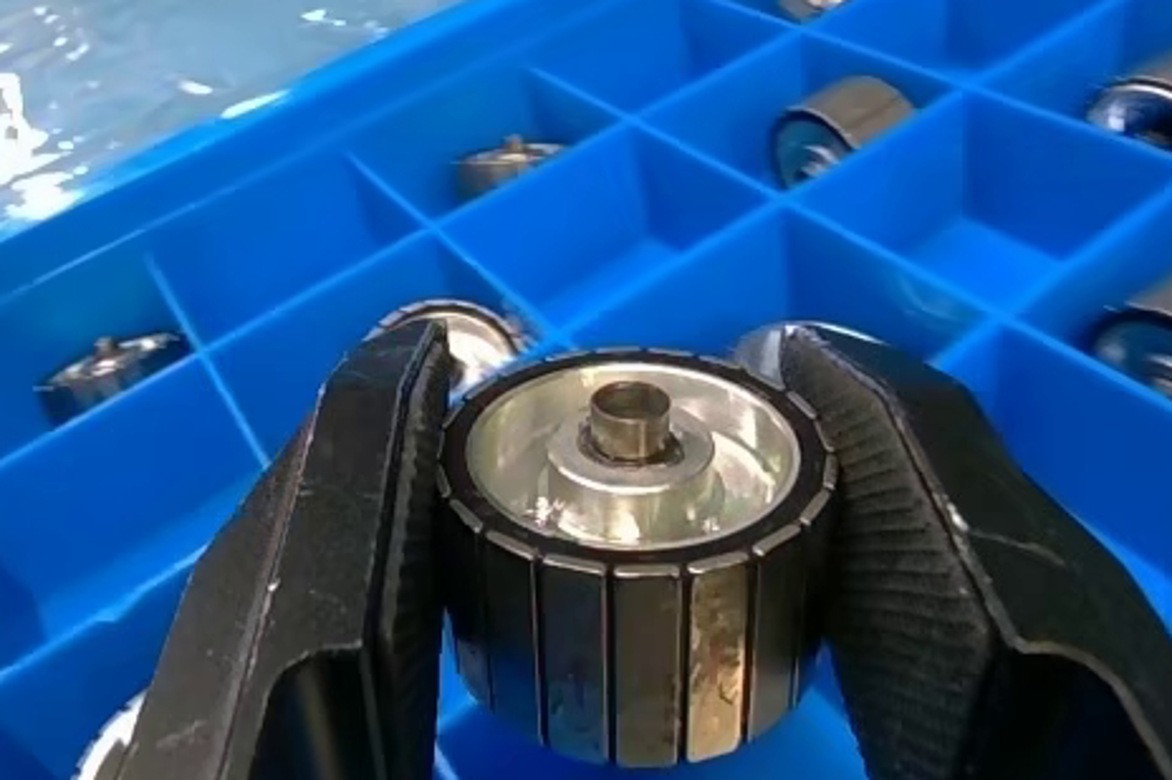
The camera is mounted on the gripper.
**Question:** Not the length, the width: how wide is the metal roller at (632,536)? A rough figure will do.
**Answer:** 29 mm

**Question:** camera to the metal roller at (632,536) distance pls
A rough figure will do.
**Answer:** 75 mm

